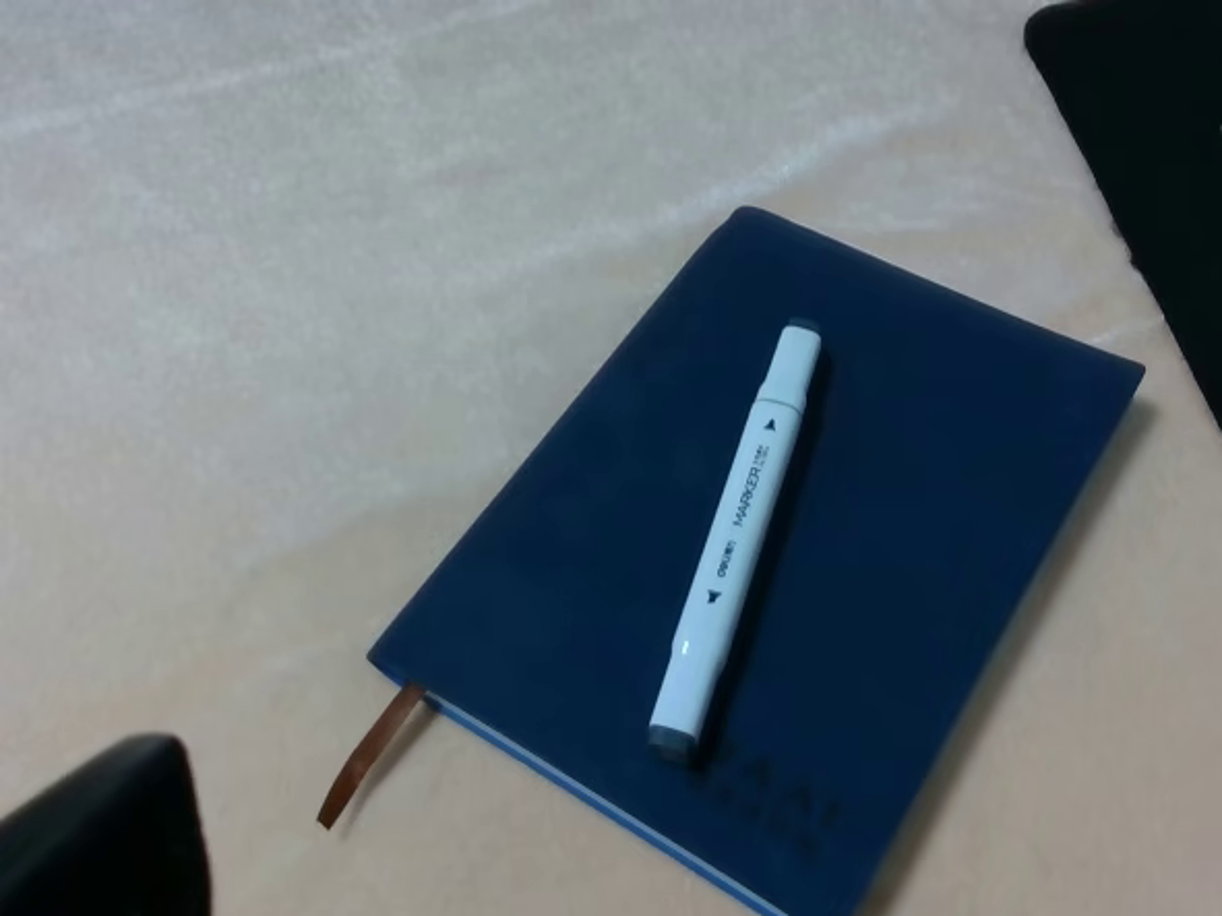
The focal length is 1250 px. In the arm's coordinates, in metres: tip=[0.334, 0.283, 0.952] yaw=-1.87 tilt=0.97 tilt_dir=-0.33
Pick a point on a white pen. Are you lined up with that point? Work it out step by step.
White pen: at (710, 619)
Going straight down, the gripper lands: below the picture
Error right in the picture ~ 0.015 m
Error up in the picture ~ 0.117 m
Picture right, in the arm's axes = (cos(yaw), sin(yaw)) = (cos(-1.87), sin(-1.87)) = (-0.295, -0.956)
Picture up, in the arm's axes = (-sin(yaw), cos(yaw)) = (0.956, -0.295)
Move = error right * picture right + error up * picture up = 0.015 * (-0.295, -0.956) + 0.117 * (0.956, -0.295) = (0.107, -0.049) m
New position = tip + move = (0.334, 0.283) + (0.107, -0.049) = (0.441, 0.234) m
Length of the move = sqrt(0.107**2 + (-0.049)**2) = 0.118 m
Lined up (within 0.02 m)? 0.118 >= 0.02, so no
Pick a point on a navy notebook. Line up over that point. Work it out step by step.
Navy notebook: at (958, 422)
Going straight down, the gripper lands: below the picture
Error right in the picture ~ 0.096 m
Error up in the picture ~ 0.191 m
Picture right, in the arm's axes = (cos(yaw), sin(yaw)) = (cos(-1.87), sin(-1.87)) = (-0.295, -0.956)
Picture up, in the arm's axes = (-sin(yaw), cos(yaw)) = (0.956, -0.295)
Move = error right * picture right + error up * picture up = 0.096 * (-0.295, -0.956) + 0.191 * (0.956, -0.295) = (0.154, -0.148) m
New position = tip + move = (0.334, 0.283) + (0.154, -0.148) = (0.488, 0.135) m
Length of the move = sqrt(0.154**2 + (-0.148)**2) = 0.214 m
Lined up before moving (within 0.02 m)? 0.214 >= 0.02, so no
